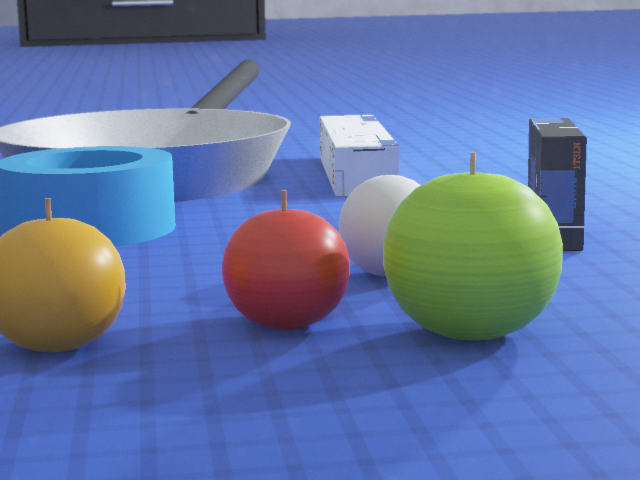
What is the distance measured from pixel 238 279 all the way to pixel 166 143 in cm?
53.9

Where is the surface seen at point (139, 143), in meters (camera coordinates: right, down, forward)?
(-0.161, -0.086, 1.084)

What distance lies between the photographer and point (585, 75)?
1.784m

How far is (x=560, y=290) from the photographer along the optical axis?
0.645 meters

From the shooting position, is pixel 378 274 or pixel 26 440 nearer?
pixel 26 440

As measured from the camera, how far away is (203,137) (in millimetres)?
1079

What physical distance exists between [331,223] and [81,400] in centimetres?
34.8

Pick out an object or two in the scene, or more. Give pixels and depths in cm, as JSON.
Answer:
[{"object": "pan", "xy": [173, 128], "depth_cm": 108.9}]

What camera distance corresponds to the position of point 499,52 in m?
2.241

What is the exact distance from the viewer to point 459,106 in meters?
1.446

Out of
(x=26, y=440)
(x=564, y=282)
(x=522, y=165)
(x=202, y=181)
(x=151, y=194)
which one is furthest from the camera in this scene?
(x=522, y=165)

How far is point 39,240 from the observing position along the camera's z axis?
1.757 feet

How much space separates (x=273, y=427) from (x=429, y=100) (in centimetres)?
108.8

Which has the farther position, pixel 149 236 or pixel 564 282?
pixel 149 236

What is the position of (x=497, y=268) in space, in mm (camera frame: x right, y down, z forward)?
(77, 12, 524)

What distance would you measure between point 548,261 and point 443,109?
2.949 ft

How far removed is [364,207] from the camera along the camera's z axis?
653mm

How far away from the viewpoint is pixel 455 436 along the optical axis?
17.78 inches
